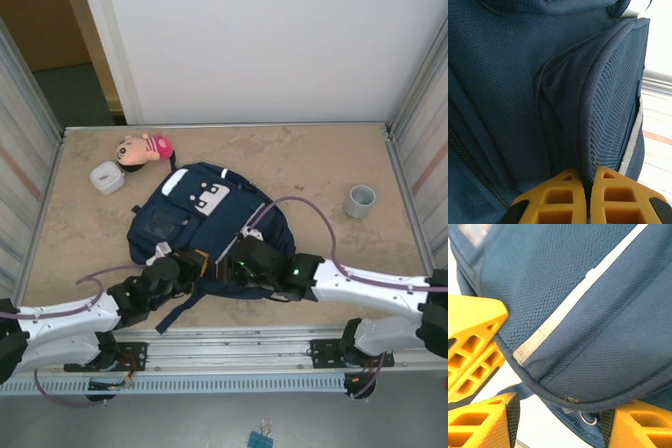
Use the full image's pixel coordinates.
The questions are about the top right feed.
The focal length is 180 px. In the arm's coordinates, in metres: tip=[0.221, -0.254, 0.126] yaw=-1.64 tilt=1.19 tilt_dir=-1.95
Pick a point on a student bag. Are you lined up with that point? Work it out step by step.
Student bag: at (508, 93)
Going straight down, the gripper lands at: (554, 163)
Error right in the image ~ 0.004 m
Error up in the image ~ 0.038 m
Image right, in the arm's axes = (cos(yaw), sin(yaw)) = (cos(-1.64), sin(-1.64)) = (-0.069, -0.998)
Image up, in the arm's axes = (-sin(yaw), cos(yaw)) = (0.998, -0.069)
Move = error right * image right + error up * image up = 0.004 * (-0.069, -0.998) + 0.038 * (0.998, -0.069) = (0.038, -0.007) m
Goal = tip + move = (0.221, -0.254) + (0.038, -0.007) = (0.259, -0.261) m
Length of the move = sqrt(0.038**2 + (-0.007)**2) = 0.039 m
Lined up (within 0.02 m)? 0.039 >= 0.02, so no
